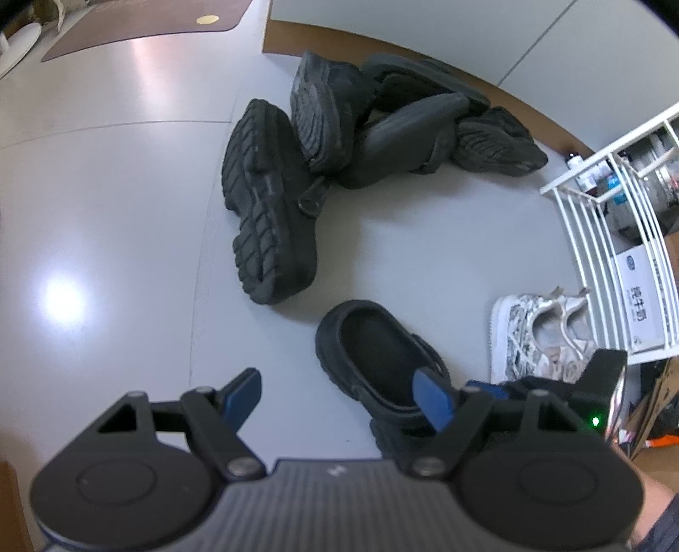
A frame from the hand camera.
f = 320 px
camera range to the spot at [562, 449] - 2.2 inches
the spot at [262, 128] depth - 11.7 inches
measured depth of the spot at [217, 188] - 15.1 inches
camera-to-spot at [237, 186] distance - 12.9 inches
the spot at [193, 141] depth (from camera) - 15.4 inches
